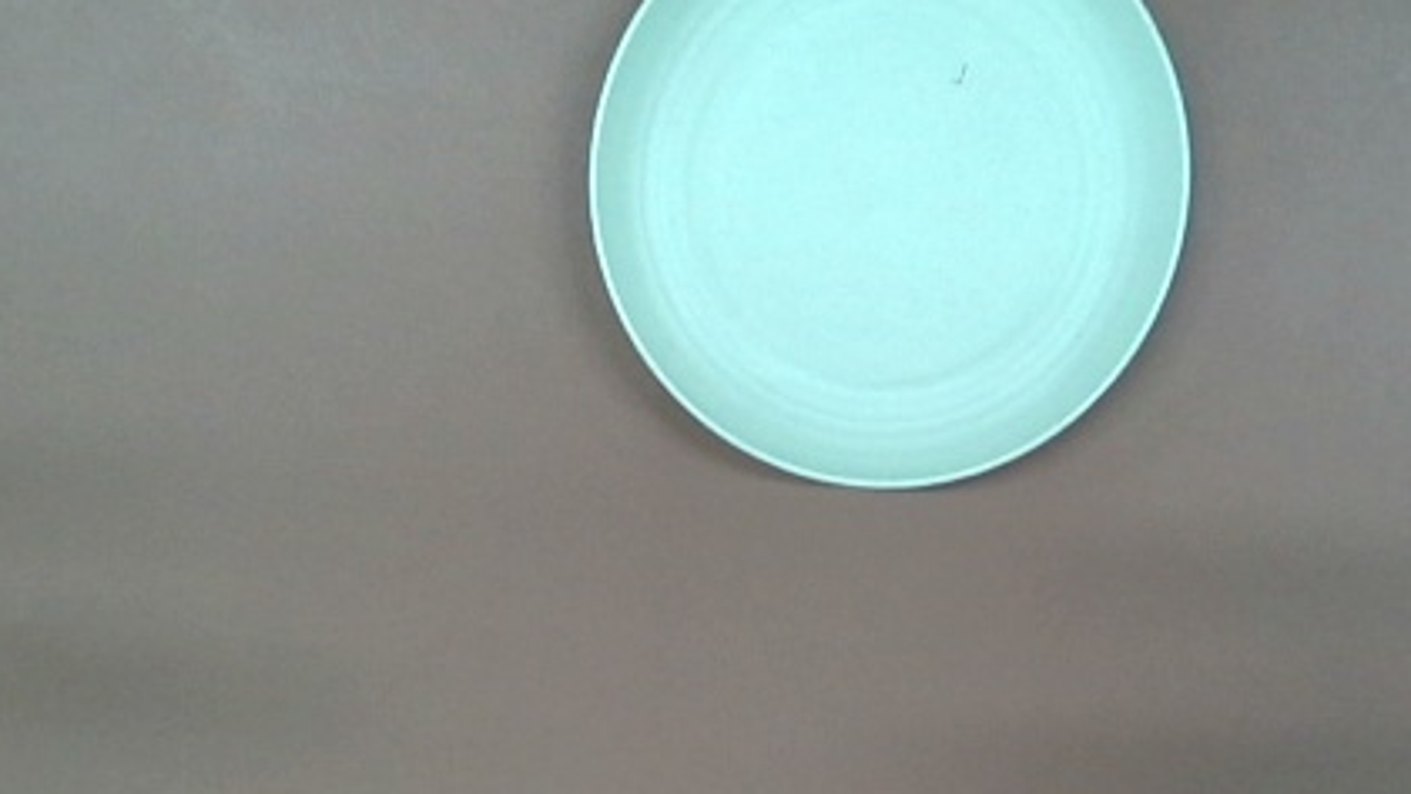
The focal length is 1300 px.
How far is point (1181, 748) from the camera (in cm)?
55.9
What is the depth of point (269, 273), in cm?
52.0
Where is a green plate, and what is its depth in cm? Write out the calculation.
Pixel: (893, 179)
Edge pixels: (591, 175), (1188, 175)
Apparent size = 1188 - 591 = 597 px
Actual size ≈ 22.5 cm
Distance from the camera = focal length * actual size / apparent size = 1300 * 22.5 / 597 = 49.0 cm
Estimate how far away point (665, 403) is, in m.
0.530
